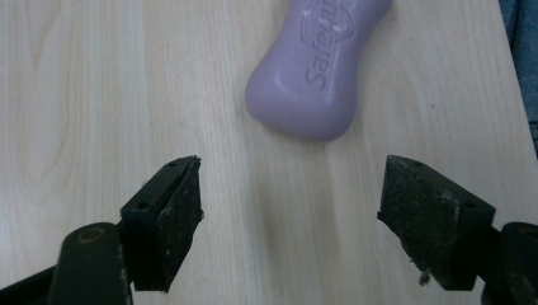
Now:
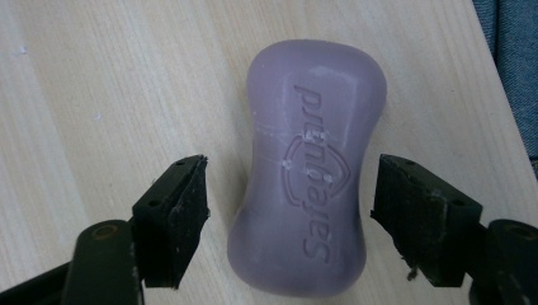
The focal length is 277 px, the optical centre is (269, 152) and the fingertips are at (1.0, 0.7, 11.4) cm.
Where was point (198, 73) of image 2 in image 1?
out of view
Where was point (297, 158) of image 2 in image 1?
[315, 11]
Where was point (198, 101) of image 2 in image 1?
out of view
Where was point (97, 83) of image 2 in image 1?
out of view
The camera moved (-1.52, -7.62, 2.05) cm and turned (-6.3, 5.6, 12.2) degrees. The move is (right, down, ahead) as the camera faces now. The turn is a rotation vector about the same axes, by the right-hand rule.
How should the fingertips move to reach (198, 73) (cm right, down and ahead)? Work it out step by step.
Match in image 1: out of view, so can't triangulate
Depth by eye ≈ 12.5 cm
Right of the camera = (x − centre x) × depth ÷ focal length = (198 − 269) × 12.5 ÷ 277 = -3.2 cm
Down from the camera = (y − centre y) × depth ÷ focal length = (73 − 152) × 12.5 ÷ 277 = -3.6 cm
From the fingertips = (right, down, depth) − fingertips = (-3.2, -3.6, 12.5) − (1.0, 0.7, 11.4) = (-4.2, -4.3, 1.1) cm
Would closing now pinch that exact spot? no
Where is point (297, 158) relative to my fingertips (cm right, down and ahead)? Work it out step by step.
Match in image 1: (315, 11)
Lens distortion: small
Without the rotation = (315, 11) rotated by (6.3, -5.6, -12.2) degrees = (254, -33)
Shift in y = -33 − 158 = -191 px
Pixels from centre = -33 − 152 = -185 px
Depth = (focal length × move down − pixels from centre × move ahead) ÷ shift = (277 × (-7.62) − (-185) × 2.05) ÷ (-191) = (-2110.74 − (-379.25)) ÷ (-191) = -1731.49 ÷ (-191) = 9.1 cm
Right of the camera = (x − centre x) × depth ÷ focal length = (297 − 269) × 9.1 ÷ 277 = 0.9 cm
Down from the camera = (y − centre y) × depth ÷ focal length = (158 − 152) × 9.1 ÷ 277 = 0.2 cm
From the fingertips = (right, down, depth) − fingertips = (0.9, 0.2, 9.1) − (1.0, 0.7, 11.4) = (-0.1, -0.5, -2.3) cm
Would closing now pinch that exact spot? maybe
